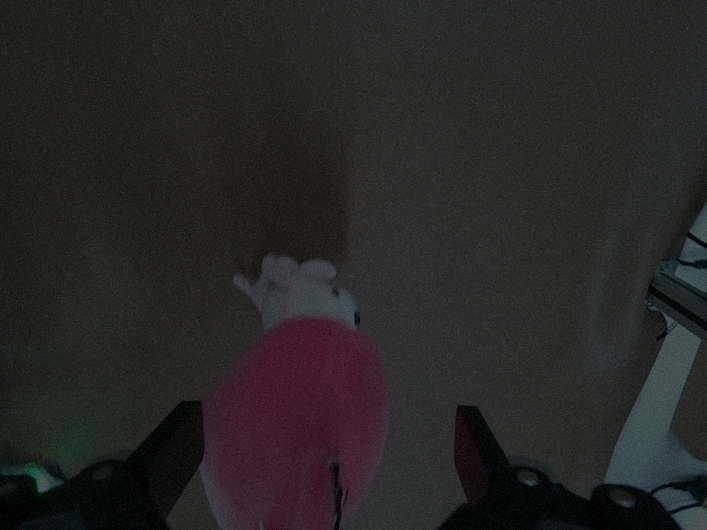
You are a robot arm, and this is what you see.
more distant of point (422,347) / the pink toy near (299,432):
point (422,347)
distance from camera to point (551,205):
560 millimeters
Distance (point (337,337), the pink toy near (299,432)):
75 millimeters
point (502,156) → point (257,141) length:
307 millimeters
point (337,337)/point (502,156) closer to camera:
point (337,337)
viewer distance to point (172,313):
633 millimeters
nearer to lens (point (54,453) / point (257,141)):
point (257,141)
